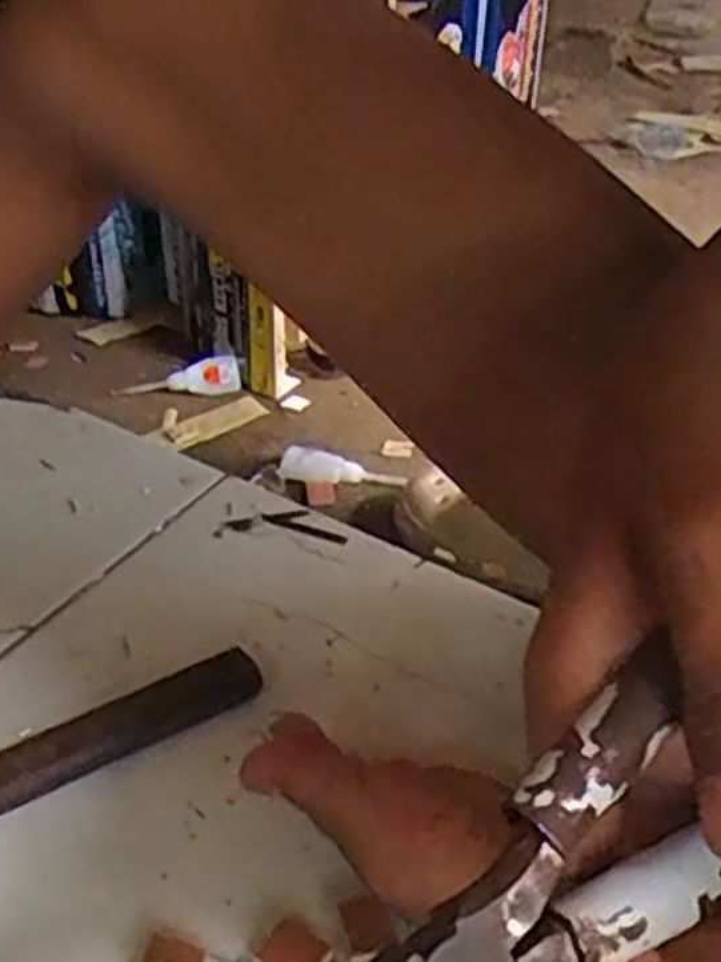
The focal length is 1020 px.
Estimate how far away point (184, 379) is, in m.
0.910
